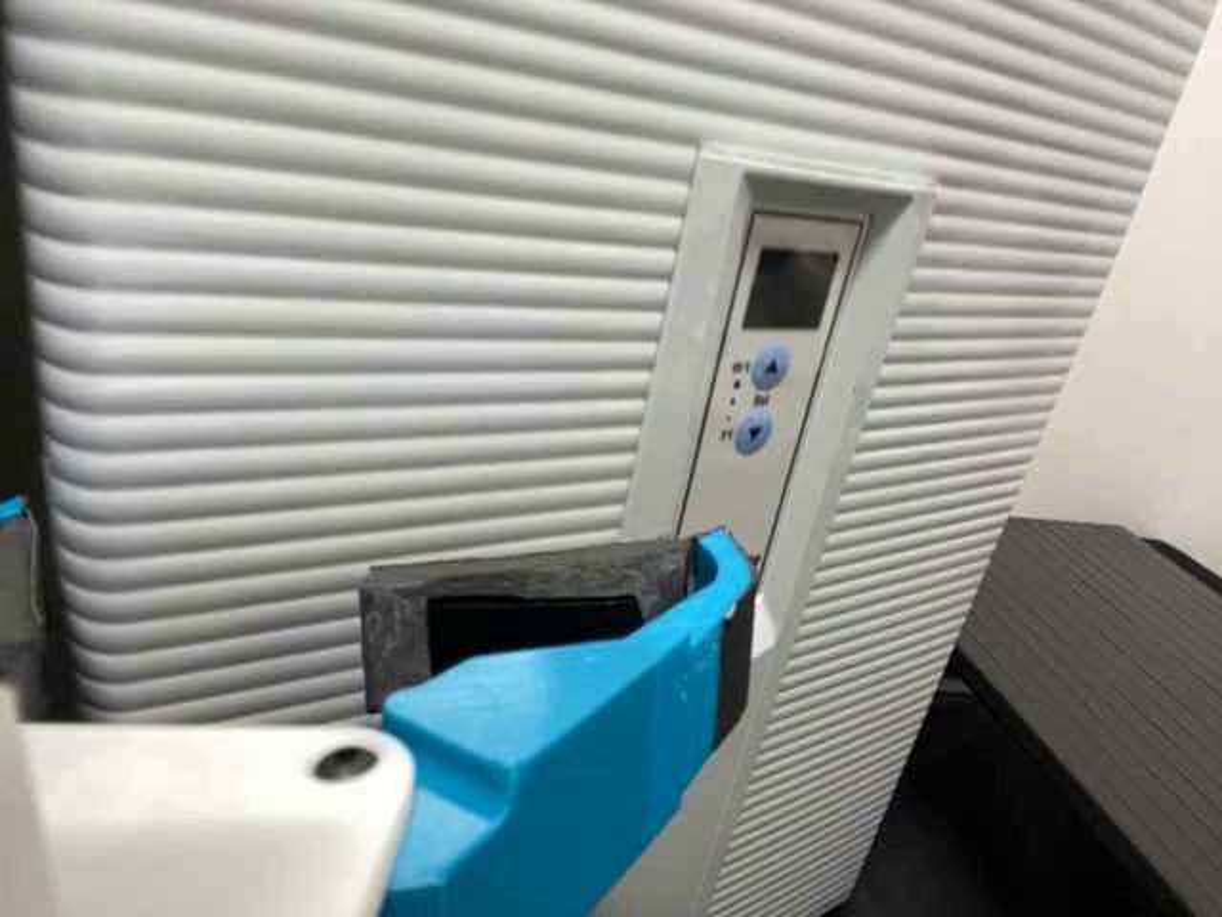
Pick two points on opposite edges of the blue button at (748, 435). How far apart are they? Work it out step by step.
Real size ≈ 1.3 cm
Edge pixels: (736, 448), (770, 414)
Size in the image = √((770 - 736)² + (448 - 414)²) = 48 px
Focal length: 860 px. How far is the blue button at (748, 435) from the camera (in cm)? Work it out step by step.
Depth = focal length · real size / size in the image = 860 · 1.3 / 48 = 23.3 cm
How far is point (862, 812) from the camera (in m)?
0.374
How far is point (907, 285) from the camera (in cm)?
23.1
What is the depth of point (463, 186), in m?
0.158
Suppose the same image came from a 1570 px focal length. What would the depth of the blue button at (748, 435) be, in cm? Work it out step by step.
Depth = focal length · real size / size in the image = 1570 · 1.3 / 48 = 42.5 cm
